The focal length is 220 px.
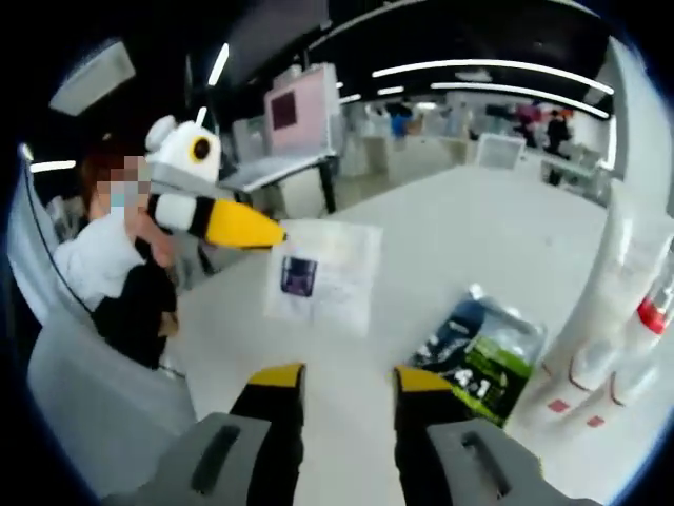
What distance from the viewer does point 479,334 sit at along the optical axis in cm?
19.8

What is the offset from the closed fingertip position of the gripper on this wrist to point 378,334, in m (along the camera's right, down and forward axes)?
(0.018, 0.021, 0.101)

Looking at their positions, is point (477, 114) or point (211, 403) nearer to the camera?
point (211, 403)

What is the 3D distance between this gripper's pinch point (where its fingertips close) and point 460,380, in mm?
106

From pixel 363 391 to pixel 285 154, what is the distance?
68.6 cm

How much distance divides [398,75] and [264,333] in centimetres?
441.1

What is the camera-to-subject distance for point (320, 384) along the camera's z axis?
0.189 meters

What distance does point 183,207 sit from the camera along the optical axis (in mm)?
112

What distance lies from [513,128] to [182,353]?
152.73 inches

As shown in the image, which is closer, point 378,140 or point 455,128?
point 455,128

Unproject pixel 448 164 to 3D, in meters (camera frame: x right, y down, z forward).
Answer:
(1.089, -1.099, 2.172)

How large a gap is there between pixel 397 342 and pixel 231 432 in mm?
191

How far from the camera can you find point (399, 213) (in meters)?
0.477

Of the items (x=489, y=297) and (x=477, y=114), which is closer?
(x=489, y=297)

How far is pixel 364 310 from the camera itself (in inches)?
4.55

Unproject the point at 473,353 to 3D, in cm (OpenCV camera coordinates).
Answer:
(11.9, 8.8, 18.2)

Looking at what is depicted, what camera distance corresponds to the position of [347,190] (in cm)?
283.5

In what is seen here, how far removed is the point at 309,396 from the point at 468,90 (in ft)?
13.342

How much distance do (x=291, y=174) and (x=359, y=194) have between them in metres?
2.234

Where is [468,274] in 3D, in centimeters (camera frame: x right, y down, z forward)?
(16.4, 1.6, 28.3)

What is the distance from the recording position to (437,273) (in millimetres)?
296

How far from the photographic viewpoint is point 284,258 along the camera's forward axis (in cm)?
12.5

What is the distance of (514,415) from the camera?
119 millimetres

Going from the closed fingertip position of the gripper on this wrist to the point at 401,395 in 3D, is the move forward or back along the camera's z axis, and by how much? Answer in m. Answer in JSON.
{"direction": "back", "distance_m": 0.052}

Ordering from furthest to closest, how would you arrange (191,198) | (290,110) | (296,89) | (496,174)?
(496,174) > (290,110) > (296,89) > (191,198)

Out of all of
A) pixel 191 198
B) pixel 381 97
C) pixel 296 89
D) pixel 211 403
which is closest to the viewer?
pixel 191 198

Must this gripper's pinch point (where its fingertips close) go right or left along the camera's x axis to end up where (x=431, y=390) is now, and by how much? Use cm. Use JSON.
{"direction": "right", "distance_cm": 2.1}
